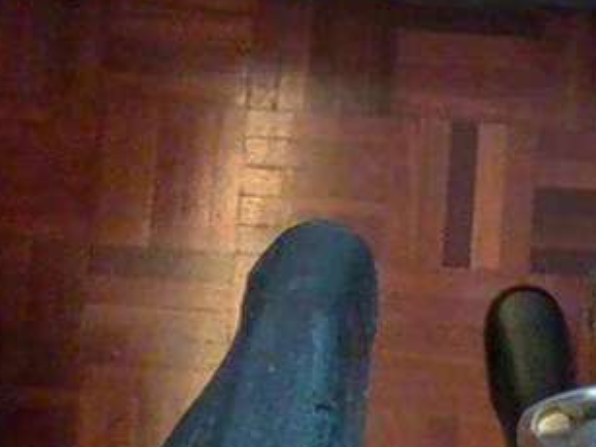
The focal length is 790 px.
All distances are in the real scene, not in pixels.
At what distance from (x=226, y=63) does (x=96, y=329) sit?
262 mm

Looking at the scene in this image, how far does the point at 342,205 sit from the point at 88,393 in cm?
28.2

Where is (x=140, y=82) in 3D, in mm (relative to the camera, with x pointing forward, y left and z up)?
(718, 136, 123)

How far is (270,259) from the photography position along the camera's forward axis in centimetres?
9.4

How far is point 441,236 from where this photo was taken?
2.219ft

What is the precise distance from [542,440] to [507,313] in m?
0.221

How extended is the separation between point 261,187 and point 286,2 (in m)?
0.161

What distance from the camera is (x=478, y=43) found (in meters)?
0.666

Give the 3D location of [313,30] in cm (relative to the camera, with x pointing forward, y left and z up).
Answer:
(69.0, -1.4, 16.8)

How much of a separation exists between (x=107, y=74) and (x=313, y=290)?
67.6cm

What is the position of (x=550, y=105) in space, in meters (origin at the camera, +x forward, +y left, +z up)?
(0.658, -0.217, 0.102)

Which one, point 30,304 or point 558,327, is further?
point 30,304

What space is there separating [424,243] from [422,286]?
0.037m

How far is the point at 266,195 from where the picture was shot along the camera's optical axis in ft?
2.301

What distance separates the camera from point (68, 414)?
0.739m

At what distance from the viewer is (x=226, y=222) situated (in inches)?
27.89

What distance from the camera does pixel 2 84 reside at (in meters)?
0.742

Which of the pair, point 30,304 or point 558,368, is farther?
point 30,304

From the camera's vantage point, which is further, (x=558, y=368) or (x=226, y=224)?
(x=226, y=224)

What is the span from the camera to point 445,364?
676 millimetres

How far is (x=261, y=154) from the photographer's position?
0.701 meters
